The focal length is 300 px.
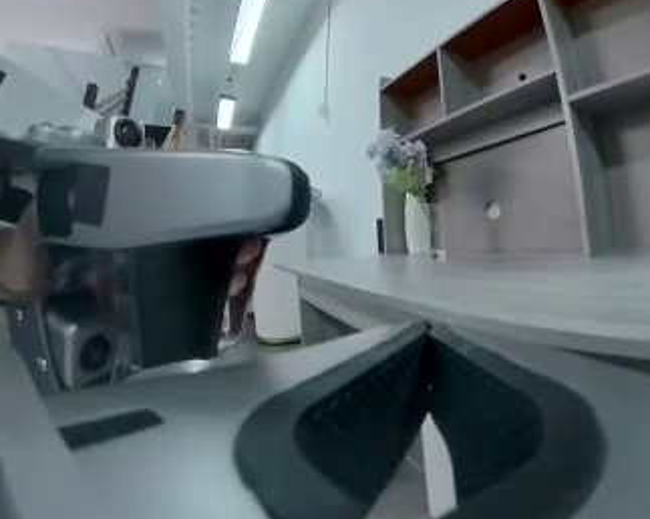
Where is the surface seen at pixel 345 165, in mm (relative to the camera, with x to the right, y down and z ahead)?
(90, -489, 1594)

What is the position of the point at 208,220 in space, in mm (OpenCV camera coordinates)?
(-37, -11, 100)

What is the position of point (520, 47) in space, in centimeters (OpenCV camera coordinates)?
(43.2, -50.1, 49.8)

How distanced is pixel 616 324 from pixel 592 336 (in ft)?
0.07

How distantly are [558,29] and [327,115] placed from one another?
1643mm

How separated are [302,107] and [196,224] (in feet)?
8.50

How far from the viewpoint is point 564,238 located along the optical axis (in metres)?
0.49

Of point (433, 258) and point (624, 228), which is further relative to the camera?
point (433, 258)

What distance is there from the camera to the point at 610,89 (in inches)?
10.35

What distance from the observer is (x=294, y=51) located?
2744 millimetres

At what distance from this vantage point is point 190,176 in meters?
0.10

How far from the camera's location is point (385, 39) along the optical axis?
3.705ft

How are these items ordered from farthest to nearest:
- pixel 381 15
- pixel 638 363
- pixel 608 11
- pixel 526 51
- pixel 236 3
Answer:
pixel 236 3
pixel 381 15
pixel 526 51
pixel 608 11
pixel 638 363

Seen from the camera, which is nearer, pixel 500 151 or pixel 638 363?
pixel 638 363

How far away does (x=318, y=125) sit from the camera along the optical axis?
200.4cm

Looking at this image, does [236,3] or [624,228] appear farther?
[236,3]

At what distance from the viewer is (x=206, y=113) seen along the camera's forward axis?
4.66 metres

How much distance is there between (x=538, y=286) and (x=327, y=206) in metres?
1.68

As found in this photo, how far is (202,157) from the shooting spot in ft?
0.32

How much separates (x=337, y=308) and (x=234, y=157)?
1.649 ft

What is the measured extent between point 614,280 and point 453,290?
16.7cm

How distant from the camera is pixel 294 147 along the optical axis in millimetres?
2599

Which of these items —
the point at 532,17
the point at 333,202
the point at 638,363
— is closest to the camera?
the point at 638,363
